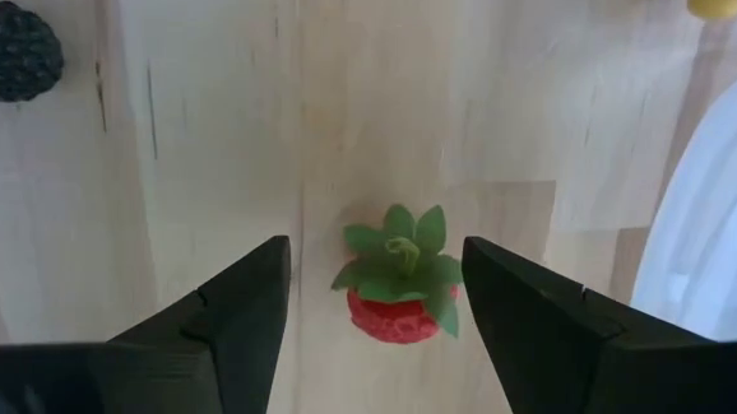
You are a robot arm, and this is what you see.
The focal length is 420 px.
Query: If crop_x is updated from the dark brown berry @ x=0, y=49's center x to the red strawberry @ x=397, y=298's center x, does the crop move toward the right or left?
Result: right
Query: Suppose an object were set at the exact midpoint of the red strawberry @ x=397, y=298 and the dark brown berry @ x=0, y=49. Would it show up left of the red strawberry @ x=397, y=298 in the image?
Result: yes
Query: Trimming the image upward from its lower edge, which of the dark brown berry @ x=0, y=49 or the red strawberry @ x=397, y=298 is the last to be trimmed off?
Result: the dark brown berry
